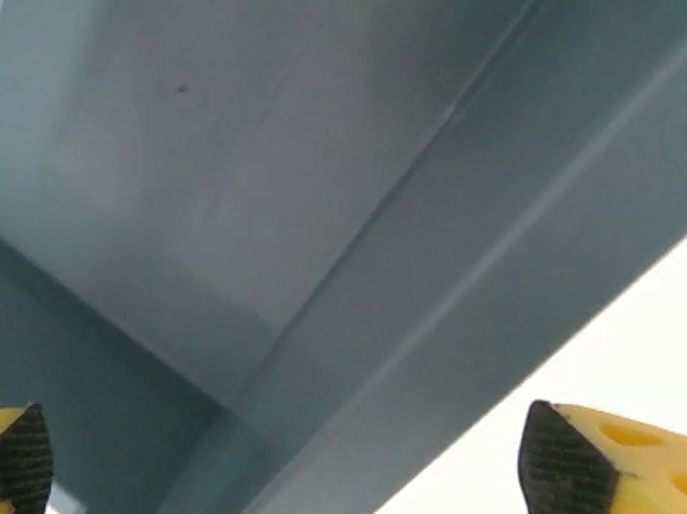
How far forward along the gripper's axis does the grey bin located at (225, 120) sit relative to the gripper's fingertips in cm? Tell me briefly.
About 11.0 cm, forward only.

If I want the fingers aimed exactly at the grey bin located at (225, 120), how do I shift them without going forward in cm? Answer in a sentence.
Move 1.5 cm to the left and 0.7 cm up to align with the grey bin located at (225, 120).

